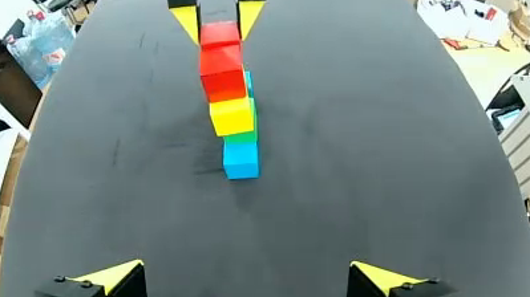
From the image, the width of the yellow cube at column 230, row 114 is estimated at 3.3 cm.
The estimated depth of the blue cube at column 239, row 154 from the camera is 25.5 cm.
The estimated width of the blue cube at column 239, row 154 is 3.1 cm.
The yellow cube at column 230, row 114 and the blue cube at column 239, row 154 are 5.4 cm apart.
